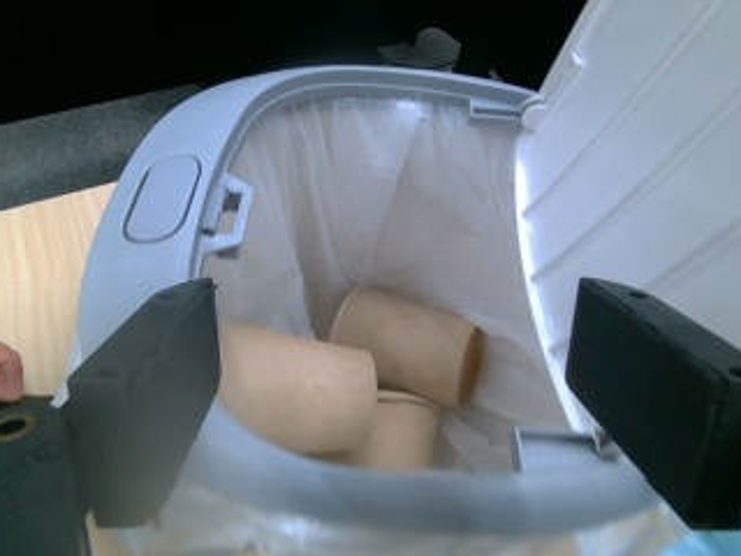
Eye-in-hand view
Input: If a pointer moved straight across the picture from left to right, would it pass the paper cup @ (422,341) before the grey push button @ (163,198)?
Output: No
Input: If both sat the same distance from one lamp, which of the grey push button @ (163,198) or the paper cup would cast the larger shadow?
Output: The paper cup
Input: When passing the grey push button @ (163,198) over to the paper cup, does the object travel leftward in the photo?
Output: No
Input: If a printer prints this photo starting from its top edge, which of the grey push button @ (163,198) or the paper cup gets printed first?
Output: The grey push button
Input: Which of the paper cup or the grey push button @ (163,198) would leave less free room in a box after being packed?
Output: The paper cup
